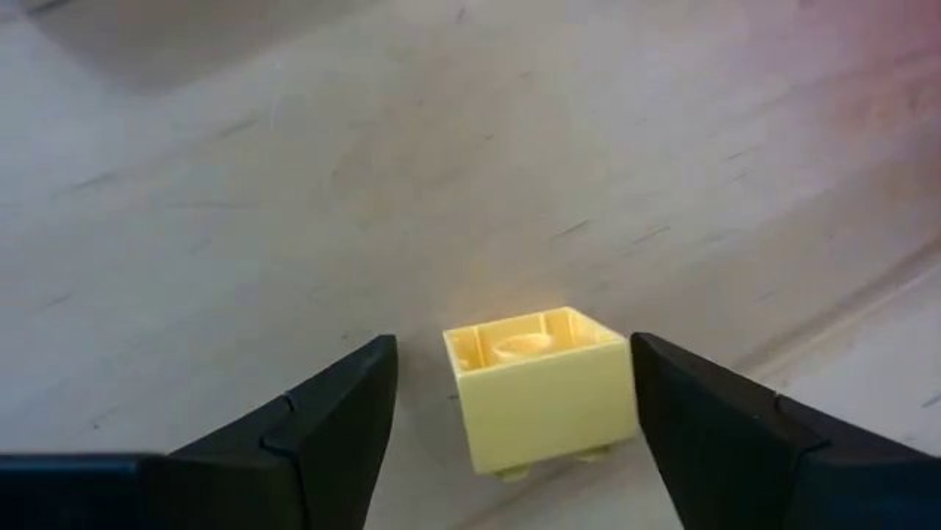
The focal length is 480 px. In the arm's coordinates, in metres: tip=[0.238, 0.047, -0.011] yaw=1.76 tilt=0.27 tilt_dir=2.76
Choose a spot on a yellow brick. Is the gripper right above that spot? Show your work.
Yellow brick: pixel (543, 386)
Going straight down, the gripper lands at: (518, 352)
Gap right in the picture: about -0.002 m
Gap up in the picture: about 0.001 m
Picture right, in the arm's axes = (cos(yaw), sin(yaw)) = (cos(1.76), sin(1.76)) = (-0.188, 0.982)
Picture up, in the arm's axes = (-sin(yaw), cos(yaw)) = (-0.982, -0.188)
Move = gap right * picture right + gap up * picture up = -0.002 * (-0.188, 0.982) + 0.001 * (-0.982, -0.188) = (-0.001, -0.002) m
Target = tip + move = (0.238, 0.047) + (-0.001, -0.002) = (0.237, 0.045) m
Distance to move = sqrt((-0.001)^2 + (-0.002)^2) = 0.002 m
Lined up (within 0.02 m)? 0.002 < 0.02, so yes
